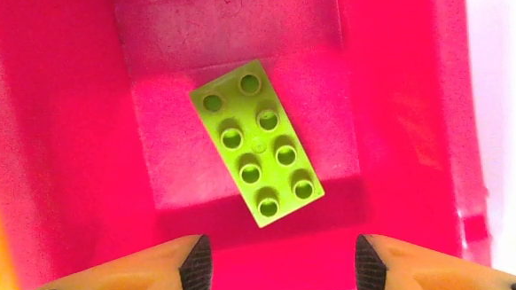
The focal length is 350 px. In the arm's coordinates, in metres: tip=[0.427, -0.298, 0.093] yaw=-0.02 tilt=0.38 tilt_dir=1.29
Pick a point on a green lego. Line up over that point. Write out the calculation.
Green lego: at (241, 113)
Where the gripper would land: (270, 198)
Error right in the image: about -0.011 m
Error up in the image: about 0.036 m
Image right, in the arm's axes = (cos(yaw), sin(yaw)) = (cos(-0.02), sin(-0.02)) = (1.000, -0.020)
Image up, in the arm's axes = (-sin(yaw), cos(yaw)) = (0.020, 1.000)
Move = error right * image right + error up * image up = -0.011 * (1.000, -0.020) + 0.036 * (0.020, 1.000) = (-0.010, 0.036) m
Target = tip + move = (0.427, -0.298) + (-0.010, 0.036) = (0.417, -0.262) m
Distance to move = sqrt((-0.010)^2 + 0.036^2) = 0.037 m
Lined up already (within 0.02 m)? 0.037 >= 0.02, so no
